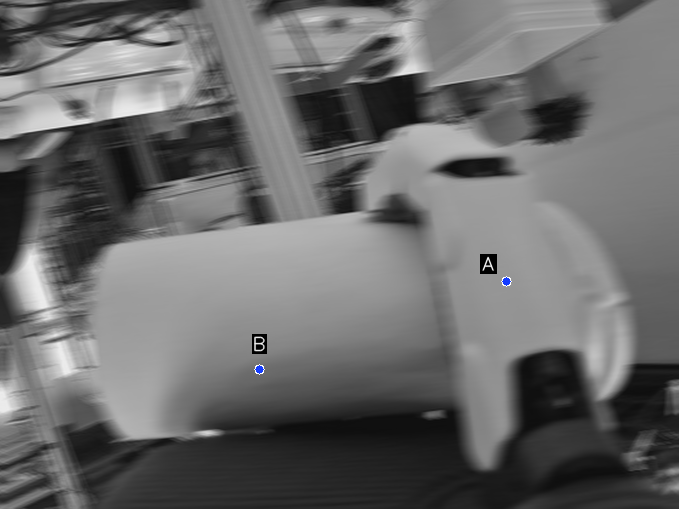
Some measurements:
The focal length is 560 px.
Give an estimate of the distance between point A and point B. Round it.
The actual distance between point A and point B is close to 6 cm.
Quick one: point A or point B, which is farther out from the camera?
Between point B and point A, the more distant from the lens is point B.
